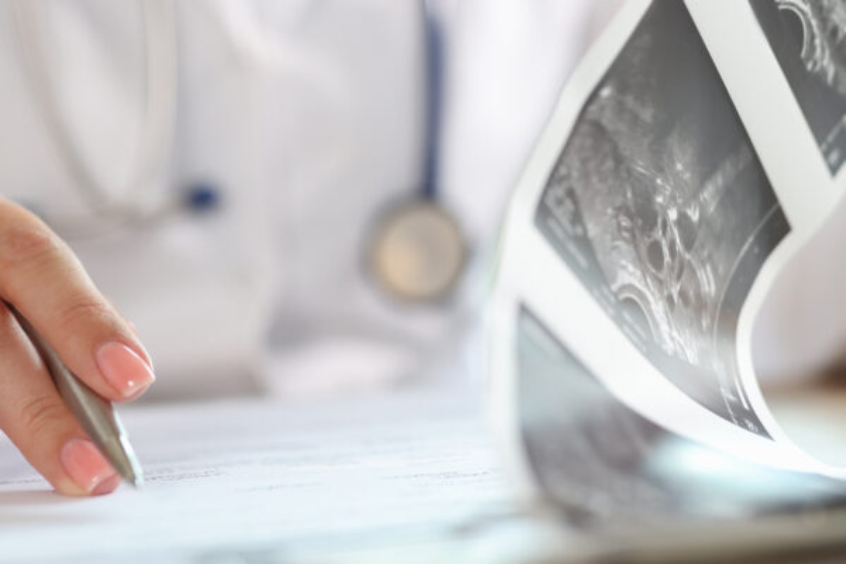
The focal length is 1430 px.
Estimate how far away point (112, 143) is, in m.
0.556
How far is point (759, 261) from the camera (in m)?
0.357
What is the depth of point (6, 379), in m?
0.375
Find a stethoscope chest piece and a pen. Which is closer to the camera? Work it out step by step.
Stethoscope chest piece: pixel (418, 251), depth ≈ 57.0 cm
Pen: pixel (88, 409), depth ≈ 35.8 cm
Compare the depths: 35.8 < 57.0
Closer: pen
